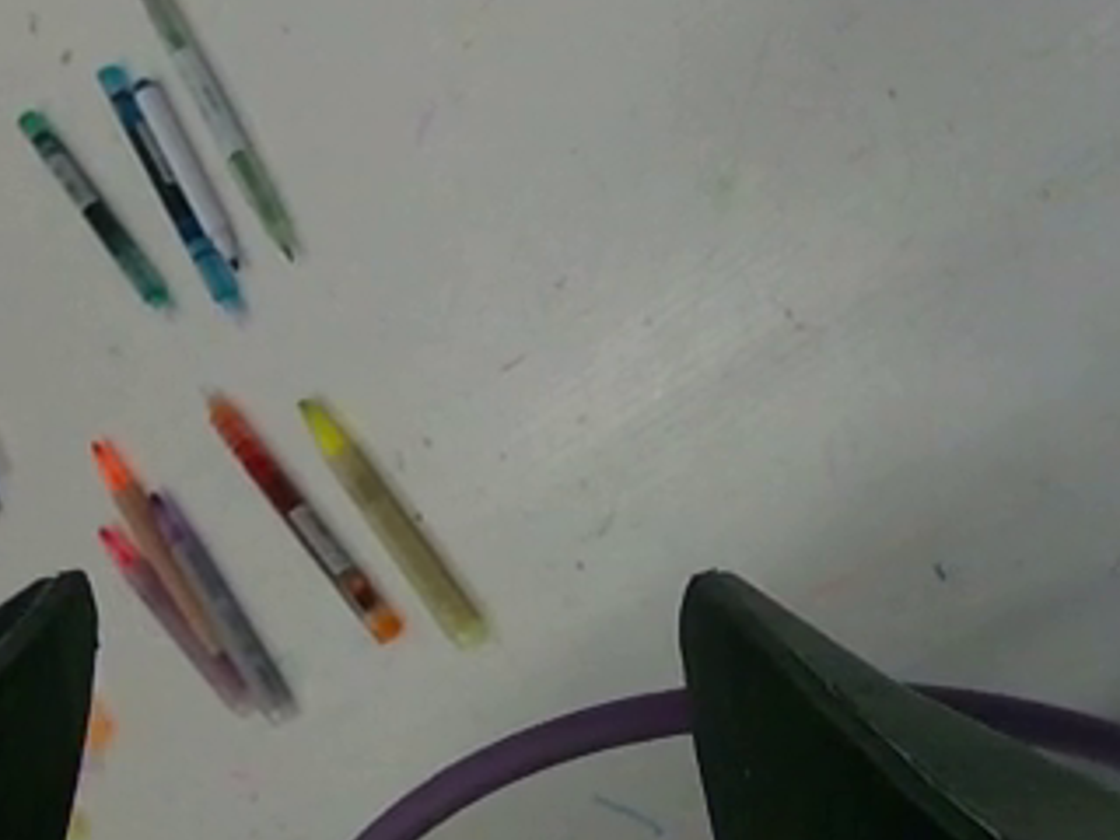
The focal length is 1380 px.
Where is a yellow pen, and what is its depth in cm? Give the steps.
Pixel: (390, 519)
Opposite edges: (309, 400), (477, 641)
Size in the image = sqrt((477 - 309)^2 + (641 - 400)^2) = 294 px
Actual size ≈ 10.6 cm
Depth = focal length * actual size / size in the image = 1380 * 10.6 / 294 = 49.8 cm
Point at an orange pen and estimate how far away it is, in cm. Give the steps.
Pixel: (288, 502)
Opposite edges: (211, 401), (394, 636)
Size in the image = sqrt((394 - 211)^2 + (636 - 401)^2) = 298 px
Actual size ≈ 11.8 cm
Depth = focal length * actual size / size in the image = 1380 * 11.8 / 298 = 54.6 cm
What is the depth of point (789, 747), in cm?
10.8
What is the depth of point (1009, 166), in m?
0.336
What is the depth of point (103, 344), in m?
0.593
